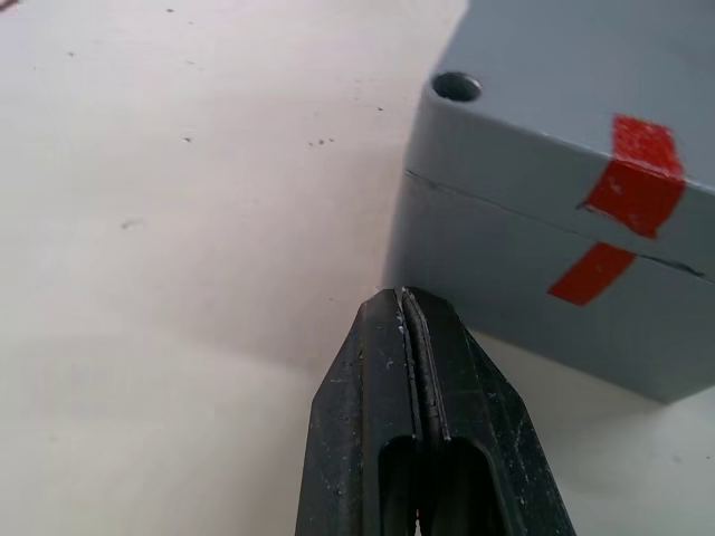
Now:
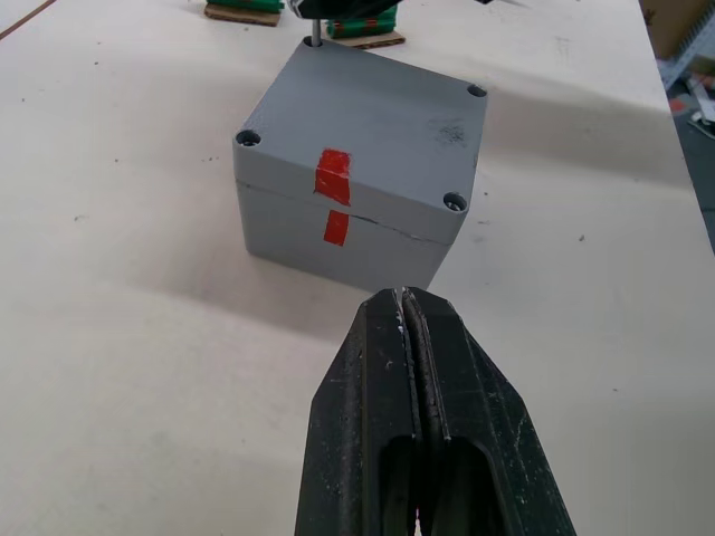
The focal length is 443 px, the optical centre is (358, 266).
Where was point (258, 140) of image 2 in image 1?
[475, 93]
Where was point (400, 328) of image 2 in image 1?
on the gripper
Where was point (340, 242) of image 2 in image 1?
[582, 301]
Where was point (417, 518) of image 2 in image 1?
on the gripper
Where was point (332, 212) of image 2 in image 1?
[599, 247]
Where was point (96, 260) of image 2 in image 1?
[147, 292]
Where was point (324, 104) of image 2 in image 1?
[579, 34]
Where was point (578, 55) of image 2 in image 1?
out of view
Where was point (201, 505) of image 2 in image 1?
out of view
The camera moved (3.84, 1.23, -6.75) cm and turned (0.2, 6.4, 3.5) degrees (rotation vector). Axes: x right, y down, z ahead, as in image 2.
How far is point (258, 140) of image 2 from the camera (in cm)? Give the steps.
In image 1: (475, 93)
Lens distortion: small
Corrected for the turn = (475, 93) rotated by (-0.2, -6.4, -3.5) degrees = (413, 93)
Disparity in x = 413 - 258 = 155 px
Pixels from centre = 413 - 358 = 55 px
Depth = (focal length * move right - pixels from centre * move ahead) / disparity = (443 * 3.84 - 55 * (-6.75)) / 155 = (1701.12 - (-371.25)) / 155 = 2072.37 / 155 = 13.4 cm
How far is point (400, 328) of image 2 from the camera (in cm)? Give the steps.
In image 1: it moves with the camera, so can't triangulate
Estimated depth ≈ 7.5 cm
